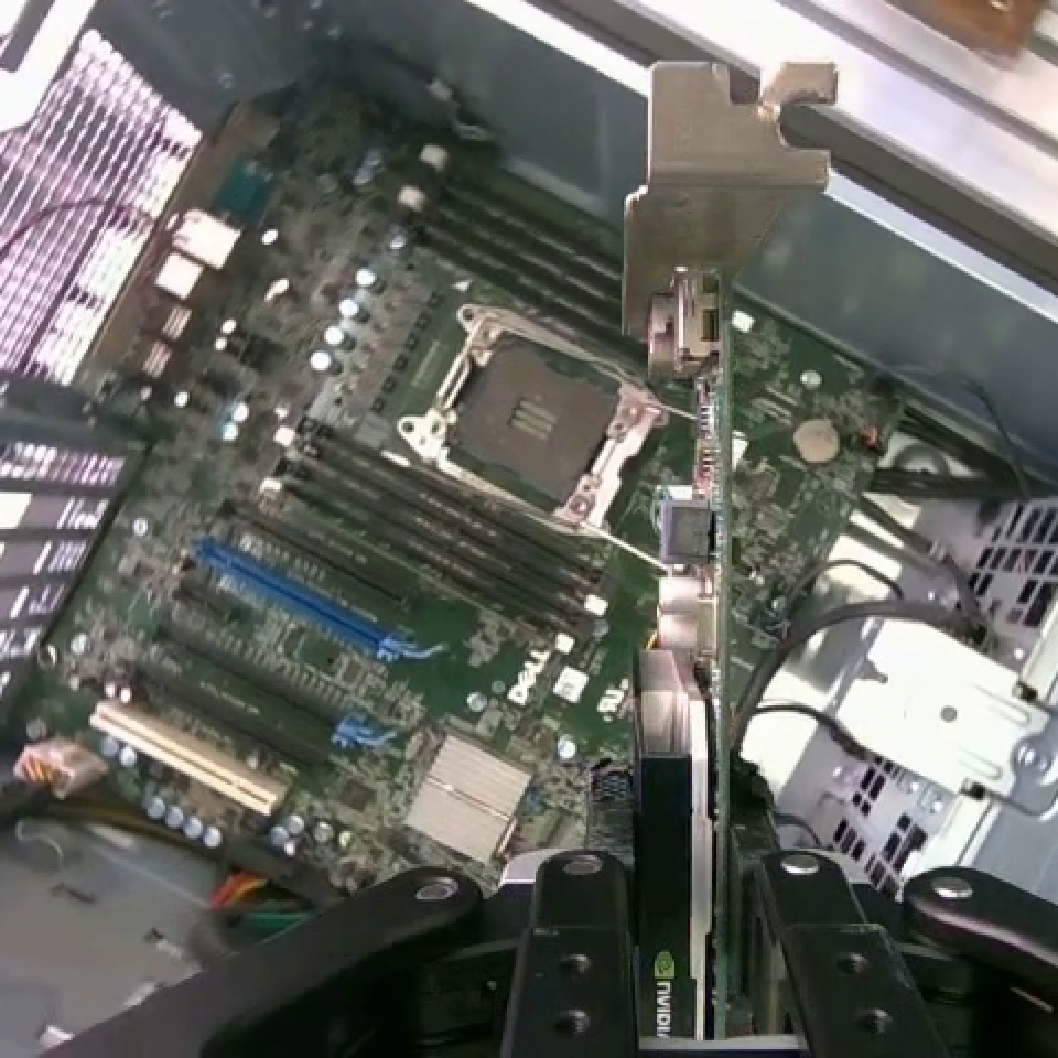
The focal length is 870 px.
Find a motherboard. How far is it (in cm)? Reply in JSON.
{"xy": [347, 638], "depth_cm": 37.5}
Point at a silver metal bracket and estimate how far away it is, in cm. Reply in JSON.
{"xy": [724, 175], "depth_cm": 11.7}
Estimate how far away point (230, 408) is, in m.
0.38
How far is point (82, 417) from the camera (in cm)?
34.5
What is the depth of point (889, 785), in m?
0.36
